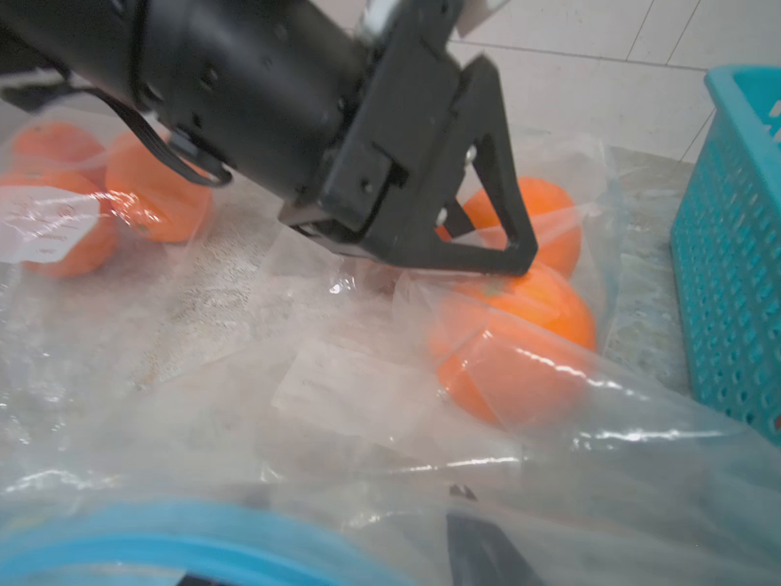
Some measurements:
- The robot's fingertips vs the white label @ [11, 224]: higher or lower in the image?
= lower
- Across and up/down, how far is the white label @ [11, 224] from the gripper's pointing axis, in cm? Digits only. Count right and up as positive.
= [-23.4, 3.4]
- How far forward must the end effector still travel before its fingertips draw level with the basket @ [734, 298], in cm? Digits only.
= 9.0
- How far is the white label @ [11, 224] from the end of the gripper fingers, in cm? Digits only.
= 28.2
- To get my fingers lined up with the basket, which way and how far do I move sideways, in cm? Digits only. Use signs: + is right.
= 19.0
